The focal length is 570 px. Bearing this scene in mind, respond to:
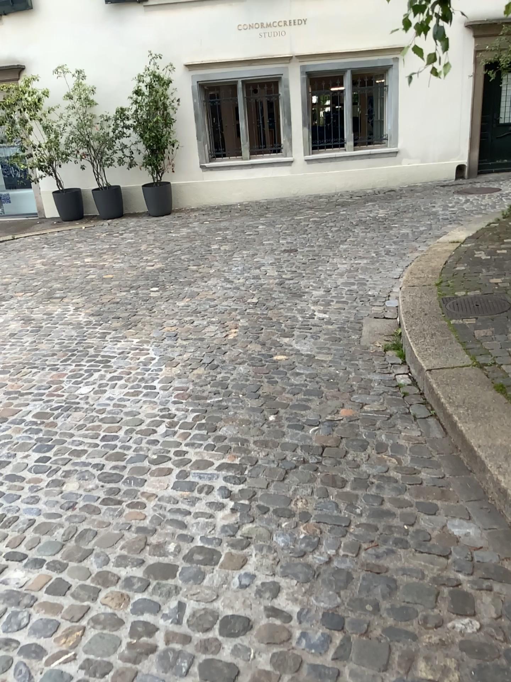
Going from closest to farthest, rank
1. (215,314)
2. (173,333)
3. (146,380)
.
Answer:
(146,380)
(173,333)
(215,314)

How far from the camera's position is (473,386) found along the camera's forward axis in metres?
3.01

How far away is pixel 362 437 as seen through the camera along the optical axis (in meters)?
2.88

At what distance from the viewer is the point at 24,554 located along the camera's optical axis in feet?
7.39

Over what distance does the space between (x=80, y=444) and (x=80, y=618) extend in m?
1.25

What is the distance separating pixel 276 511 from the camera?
2355 mm

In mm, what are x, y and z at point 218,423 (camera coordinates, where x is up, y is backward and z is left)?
(-495, -3115, 199)

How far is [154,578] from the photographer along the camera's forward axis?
81.2 inches

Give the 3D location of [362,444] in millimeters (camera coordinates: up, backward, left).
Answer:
(-551, -2805, -533)

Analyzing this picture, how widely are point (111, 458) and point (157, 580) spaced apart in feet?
3.14

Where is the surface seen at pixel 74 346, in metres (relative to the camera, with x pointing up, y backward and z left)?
(-0.10, -4.49, 1.43)

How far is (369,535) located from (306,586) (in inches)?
13.8

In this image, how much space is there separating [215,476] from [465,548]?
1114 millimetres

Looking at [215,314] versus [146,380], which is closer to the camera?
[146,380]

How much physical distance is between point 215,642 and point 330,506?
0.77m

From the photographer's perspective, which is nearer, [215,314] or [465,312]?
[465,312]

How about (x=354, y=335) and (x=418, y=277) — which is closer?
(x=354, y=335)

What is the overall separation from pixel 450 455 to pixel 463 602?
891mm

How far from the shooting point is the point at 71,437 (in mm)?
3156

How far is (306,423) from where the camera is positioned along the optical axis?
3.05 m

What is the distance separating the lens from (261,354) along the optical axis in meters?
4.02

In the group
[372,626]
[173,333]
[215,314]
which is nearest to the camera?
[372,626]

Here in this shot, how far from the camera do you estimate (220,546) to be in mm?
2186
